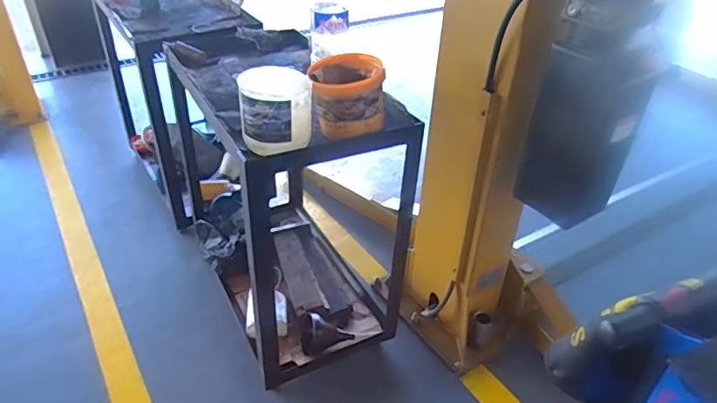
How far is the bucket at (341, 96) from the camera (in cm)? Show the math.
Edges: (346, 53), (346, 138)
Real size ~ 20.7 cm
Apparent size = 138 - 53 = 85 px
Focal length ~ 520 px
Distance = focal length * real size / apparent size = 520 * 20.7 / 85 = 126.6 cm
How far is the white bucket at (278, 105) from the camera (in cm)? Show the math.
Edges: (274, 65), (274, 155)
Real size ~ 20.4 cm
Apparent size = 155 - 65 = 90 px
Distance = focal length * real size / apparent size = 520 * 20.4 / 90 = 117.9 cm
